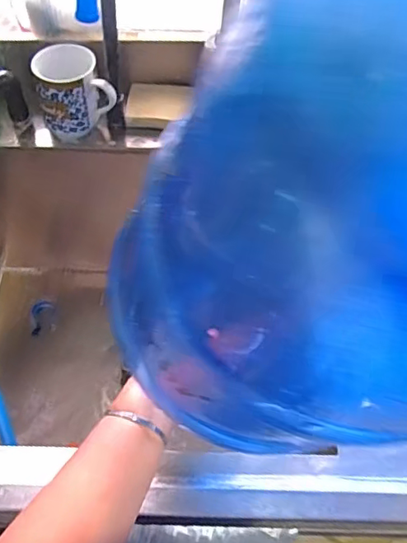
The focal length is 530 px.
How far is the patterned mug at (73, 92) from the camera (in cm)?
77.2
